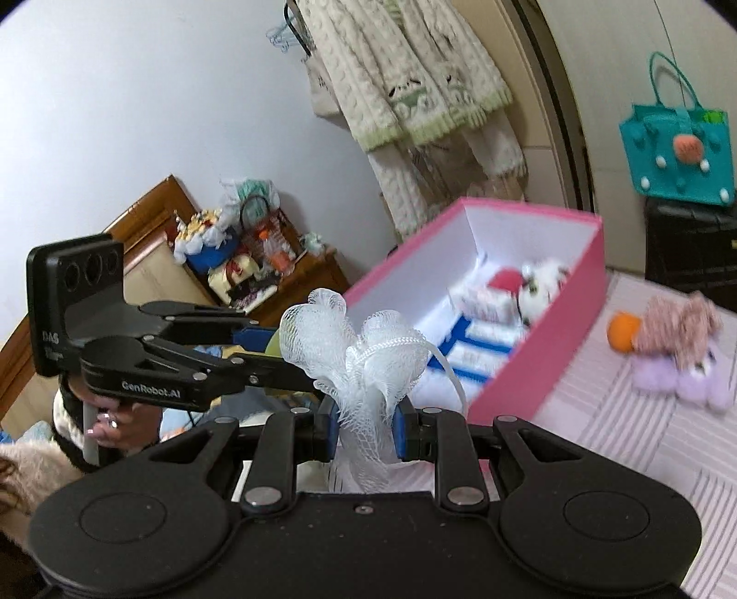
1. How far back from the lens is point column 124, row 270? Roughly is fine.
108 cm
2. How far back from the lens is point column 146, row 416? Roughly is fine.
21 cm
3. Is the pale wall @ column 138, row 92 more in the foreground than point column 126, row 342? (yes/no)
no
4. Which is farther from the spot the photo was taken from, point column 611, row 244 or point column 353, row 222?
point column 353, row 222
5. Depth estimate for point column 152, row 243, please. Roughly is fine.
111 cm
